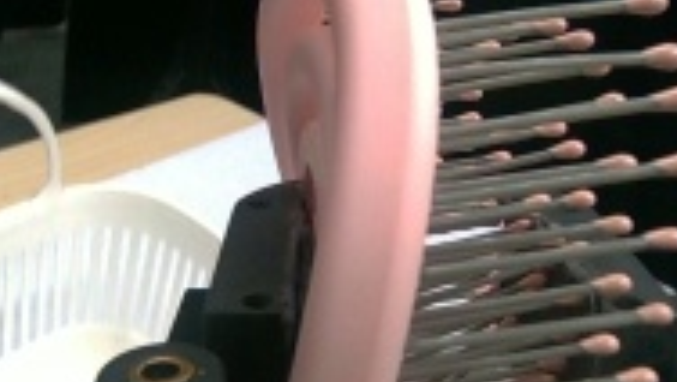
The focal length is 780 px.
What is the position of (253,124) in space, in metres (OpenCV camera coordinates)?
(-0.075, -0.059, 0.696)

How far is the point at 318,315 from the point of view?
63mm

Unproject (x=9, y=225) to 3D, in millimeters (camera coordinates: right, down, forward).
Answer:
(-124, 13, 294)

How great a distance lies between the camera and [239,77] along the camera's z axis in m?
1.659

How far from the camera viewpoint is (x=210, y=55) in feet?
5.417

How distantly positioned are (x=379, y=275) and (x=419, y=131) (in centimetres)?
1.2

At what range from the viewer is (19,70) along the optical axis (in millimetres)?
2192

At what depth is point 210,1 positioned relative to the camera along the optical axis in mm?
1592

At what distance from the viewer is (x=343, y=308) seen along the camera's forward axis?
63mm

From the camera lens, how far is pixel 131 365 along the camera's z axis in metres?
0.072

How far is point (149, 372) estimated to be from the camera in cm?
7.2

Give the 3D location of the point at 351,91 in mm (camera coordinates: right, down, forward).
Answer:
(1, -8, 65)

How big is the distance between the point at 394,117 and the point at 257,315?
25 mm

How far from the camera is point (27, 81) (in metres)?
2.138
